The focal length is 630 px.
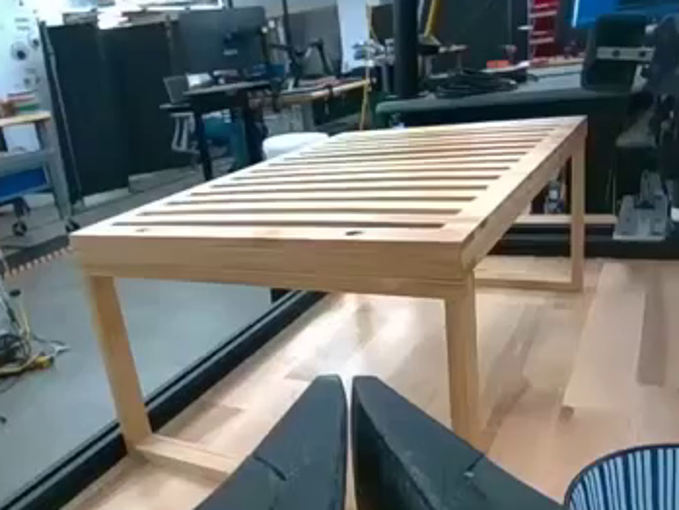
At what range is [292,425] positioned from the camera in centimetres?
8.2

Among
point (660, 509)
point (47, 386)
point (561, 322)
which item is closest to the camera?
point (660, 509)

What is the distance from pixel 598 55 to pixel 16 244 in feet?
14.704

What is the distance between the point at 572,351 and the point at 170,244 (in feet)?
1.112

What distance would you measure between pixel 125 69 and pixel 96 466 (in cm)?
553.8

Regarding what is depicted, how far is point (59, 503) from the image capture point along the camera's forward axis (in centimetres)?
37.9

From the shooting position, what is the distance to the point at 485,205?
327 mm

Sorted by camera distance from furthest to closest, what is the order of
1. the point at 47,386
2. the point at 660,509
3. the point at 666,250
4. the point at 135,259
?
1. the point at 47,386
2. the point at 666,250
3. the point at 135,259
4. the point at 660,509

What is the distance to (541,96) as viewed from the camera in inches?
41.63

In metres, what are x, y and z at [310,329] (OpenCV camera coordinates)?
(-0.030, 0.073, 0.609)

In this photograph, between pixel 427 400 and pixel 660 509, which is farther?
pixel 427 400

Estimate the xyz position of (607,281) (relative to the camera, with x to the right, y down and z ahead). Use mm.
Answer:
(265, 27, 646)

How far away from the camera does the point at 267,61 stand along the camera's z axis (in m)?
3.675

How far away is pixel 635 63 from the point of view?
0.555 metres

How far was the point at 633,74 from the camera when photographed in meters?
0.555

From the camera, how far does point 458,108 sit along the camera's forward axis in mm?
1116

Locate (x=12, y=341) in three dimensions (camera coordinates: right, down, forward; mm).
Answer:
(-1495, 393, 2741)

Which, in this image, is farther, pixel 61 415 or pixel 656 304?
pixel 61 415

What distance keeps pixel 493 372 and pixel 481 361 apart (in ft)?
0.071

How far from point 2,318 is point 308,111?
7.011ft

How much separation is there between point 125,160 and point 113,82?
670 millimetres

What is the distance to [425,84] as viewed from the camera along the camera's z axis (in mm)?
1273

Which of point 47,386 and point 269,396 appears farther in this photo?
point 47,386
